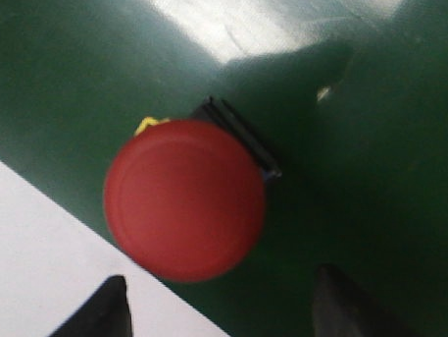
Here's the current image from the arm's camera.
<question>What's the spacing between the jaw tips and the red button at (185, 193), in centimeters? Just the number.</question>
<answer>3.1</answer>
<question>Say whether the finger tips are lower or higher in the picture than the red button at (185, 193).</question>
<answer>lower</answer>
